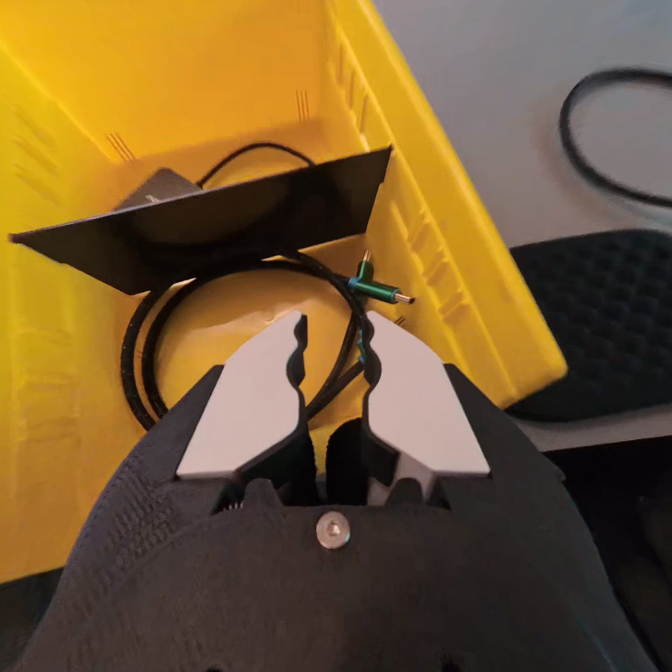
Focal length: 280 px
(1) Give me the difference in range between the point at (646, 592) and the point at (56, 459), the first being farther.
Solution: 0.08 meters
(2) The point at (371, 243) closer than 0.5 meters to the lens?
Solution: yes
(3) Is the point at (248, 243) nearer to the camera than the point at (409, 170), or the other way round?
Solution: the point at (409, 170)
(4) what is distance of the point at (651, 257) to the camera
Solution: 0.20 meters
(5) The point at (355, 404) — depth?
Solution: 0.19 meters
